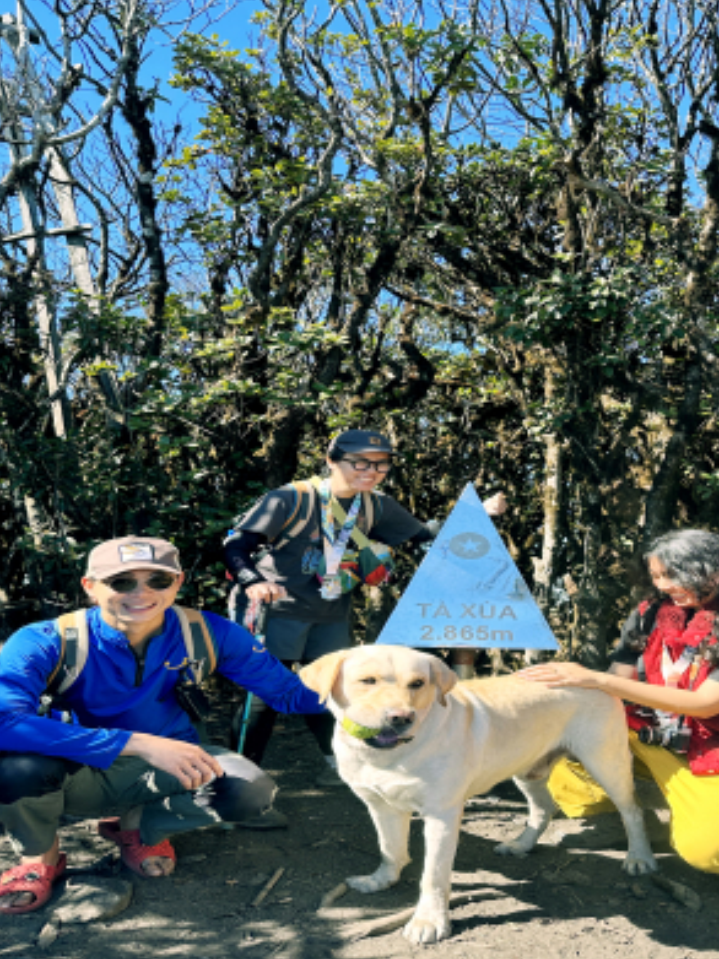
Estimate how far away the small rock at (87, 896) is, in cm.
319.3
